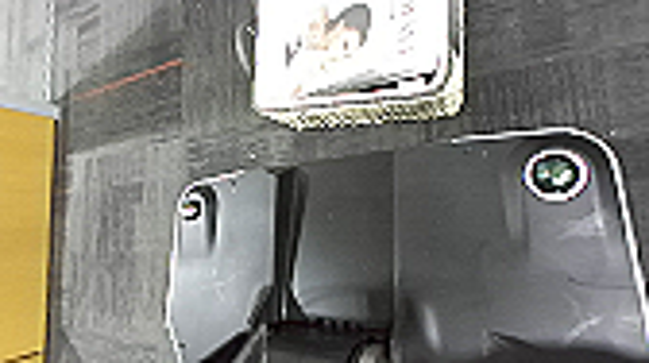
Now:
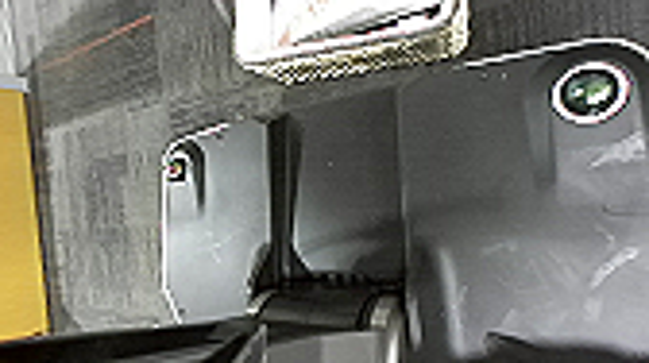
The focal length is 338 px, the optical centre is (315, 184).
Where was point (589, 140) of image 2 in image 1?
[555, 216]
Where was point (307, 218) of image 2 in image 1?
[306, 264]
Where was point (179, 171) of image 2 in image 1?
[193, 212]
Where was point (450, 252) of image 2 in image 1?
[433, 308]
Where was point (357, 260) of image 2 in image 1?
[350, 308]
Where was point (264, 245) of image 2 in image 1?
[265, 287]
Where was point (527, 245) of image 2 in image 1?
[502, 306]
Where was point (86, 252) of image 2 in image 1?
[92, 275]
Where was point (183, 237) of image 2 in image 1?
[190, 273]
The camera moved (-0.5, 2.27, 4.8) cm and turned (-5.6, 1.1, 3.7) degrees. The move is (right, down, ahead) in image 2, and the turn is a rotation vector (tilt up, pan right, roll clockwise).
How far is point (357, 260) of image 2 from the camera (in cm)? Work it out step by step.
Match in image 1: (350, 308)
Lens distortion: small
Without the rotation = (350, 308) rotated by (5.6, -1.1, -3.7) degrees = (349, 269)
Disparity in y = 269 − 260 = 9 px, too small to triangulate
Depth ≈ 43.1 cm
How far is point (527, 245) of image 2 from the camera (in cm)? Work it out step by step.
Match in image 1: (502, 306)
Lens distortion: small
Without the rotation = (502, 306) rotated by (5.6, -1.1, -3.7) degrees = (495, 257)
Disparity in x = 495 − 527 = -32 px
Pixels from centre = 495 − 315 = 180 px
Depth = (focal length × move right − pixels from centre × move ahead) / disparity = (338 × (-0.5) − 180 × 4.8) / (-32) = (-169 − 864) / (-32) = -1033 / (-32) = 32.3 cm
